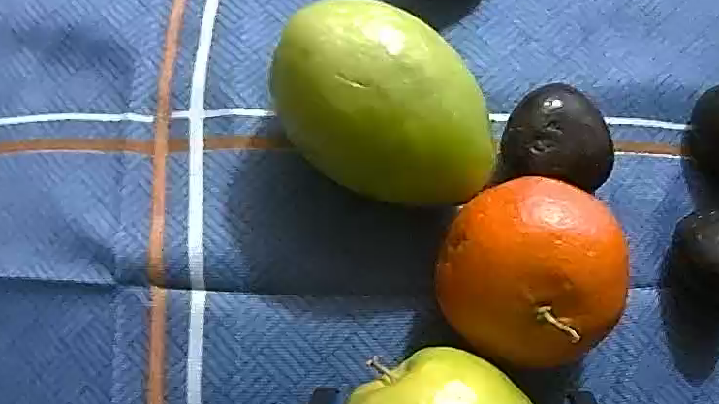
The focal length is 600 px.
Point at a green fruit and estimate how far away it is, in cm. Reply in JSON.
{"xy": [385, 108], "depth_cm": 11.0}
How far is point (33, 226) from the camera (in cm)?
12.2
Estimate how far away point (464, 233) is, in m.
0.11
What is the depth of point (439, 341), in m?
0.13
